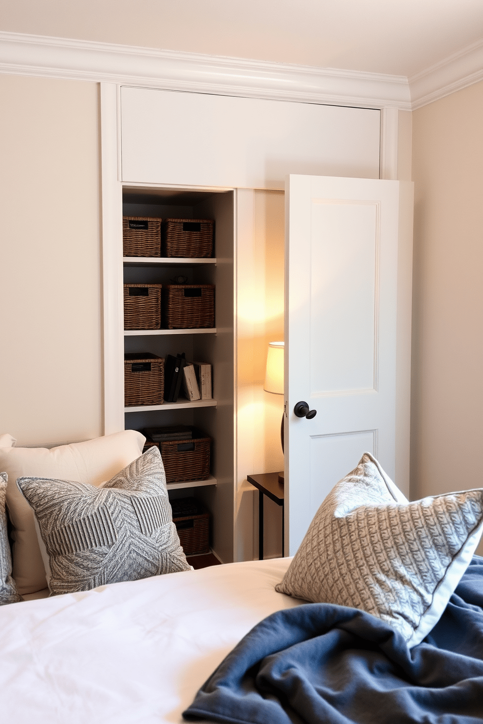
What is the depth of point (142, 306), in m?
3.25
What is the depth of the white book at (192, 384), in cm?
346.5
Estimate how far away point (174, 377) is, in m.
3.44
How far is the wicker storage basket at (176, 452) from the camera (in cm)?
341.8
